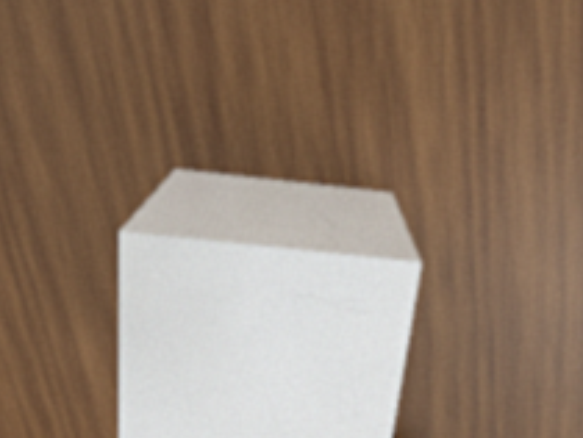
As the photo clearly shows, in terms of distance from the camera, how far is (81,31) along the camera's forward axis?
0.153m

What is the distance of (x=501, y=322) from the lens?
0.548 ft

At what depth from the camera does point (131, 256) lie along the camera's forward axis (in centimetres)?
11.5

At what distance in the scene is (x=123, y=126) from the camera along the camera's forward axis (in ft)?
0.519

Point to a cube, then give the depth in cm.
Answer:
(262, 336), 11.8 cm

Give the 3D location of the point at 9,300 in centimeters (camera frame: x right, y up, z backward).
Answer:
(-6.6, -2.0, -17.0)

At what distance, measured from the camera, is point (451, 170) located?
0.518 ft

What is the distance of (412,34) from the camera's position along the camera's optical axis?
151 millimetres

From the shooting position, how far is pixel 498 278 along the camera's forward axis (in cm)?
16.4

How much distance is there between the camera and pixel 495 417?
0.571 ft
